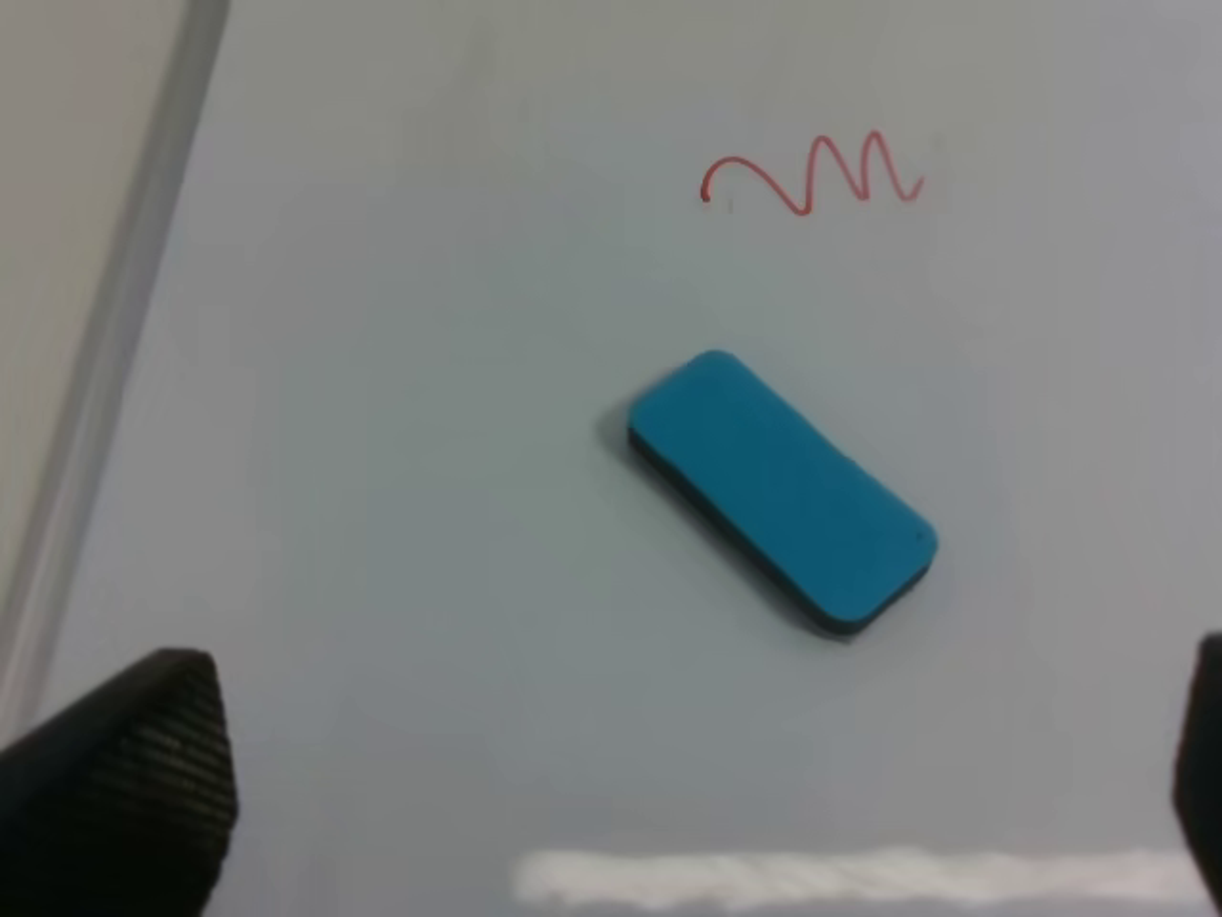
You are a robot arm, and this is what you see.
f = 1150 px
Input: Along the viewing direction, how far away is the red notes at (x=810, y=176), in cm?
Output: 47.5 cm.
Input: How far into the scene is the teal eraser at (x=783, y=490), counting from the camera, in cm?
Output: 38.1 cm.
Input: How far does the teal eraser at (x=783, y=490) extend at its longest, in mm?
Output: 110 mm.
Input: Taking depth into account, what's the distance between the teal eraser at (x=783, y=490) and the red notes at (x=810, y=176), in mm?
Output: 159 mm.
